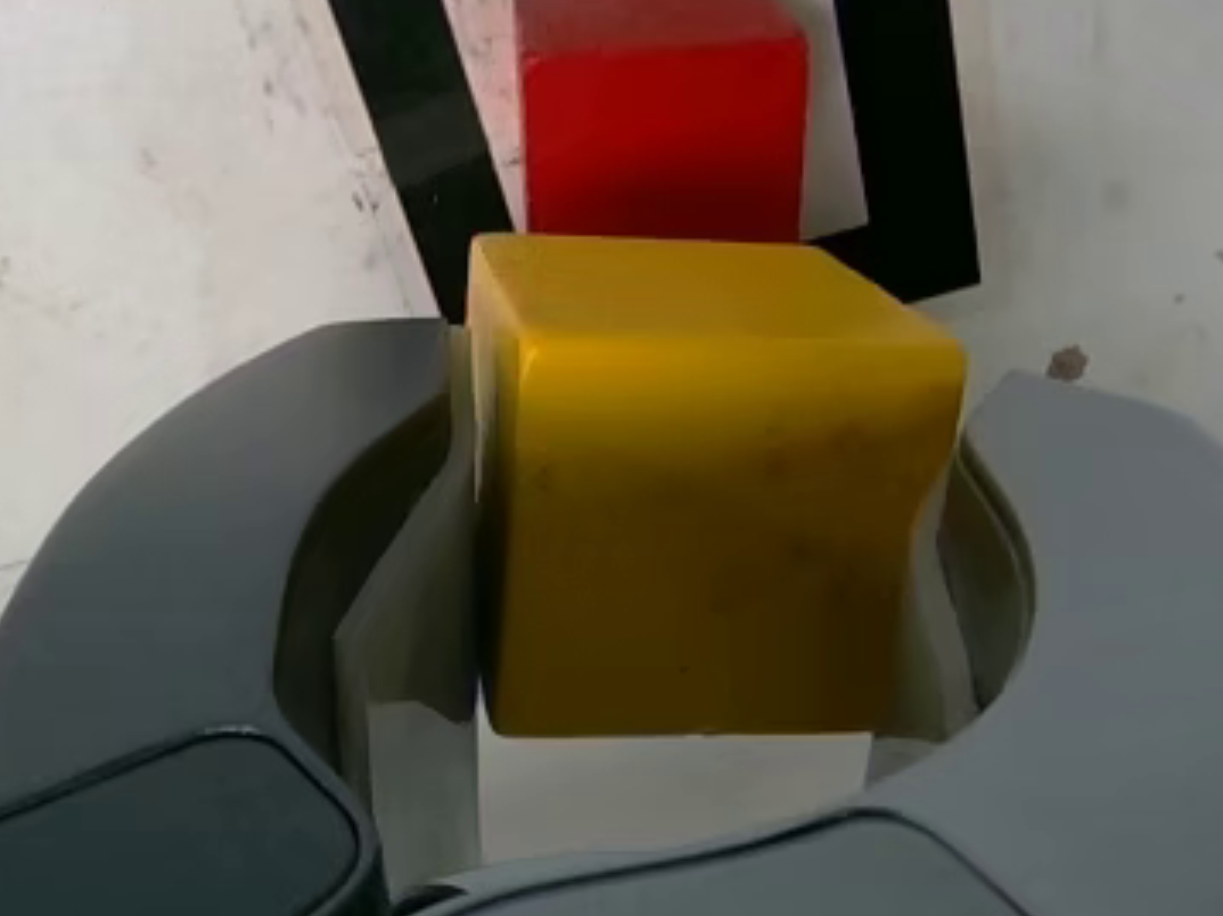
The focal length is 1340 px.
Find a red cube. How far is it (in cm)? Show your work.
Position in the image: (661, 107)
Edges: (517, 107), (804, 107)
Span in pixels = 804 - 517 = 287 px
Real span: about 4.1 cm
Distance from the camera = focal length * real span / span in pixels = 1340 * 4.1 / 287 = 19.1 cm
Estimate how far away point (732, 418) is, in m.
0.10
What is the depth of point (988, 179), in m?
0.23
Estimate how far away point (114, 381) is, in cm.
25.9
